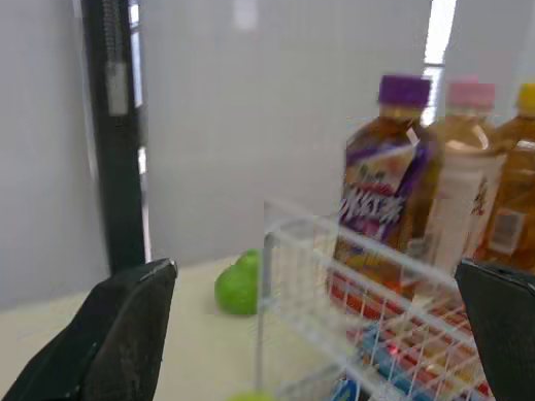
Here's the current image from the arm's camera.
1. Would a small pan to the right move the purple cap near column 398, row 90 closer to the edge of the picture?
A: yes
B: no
B
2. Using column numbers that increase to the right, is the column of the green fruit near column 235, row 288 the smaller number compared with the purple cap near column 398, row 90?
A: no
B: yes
B
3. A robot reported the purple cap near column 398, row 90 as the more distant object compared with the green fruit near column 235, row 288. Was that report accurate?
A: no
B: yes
A
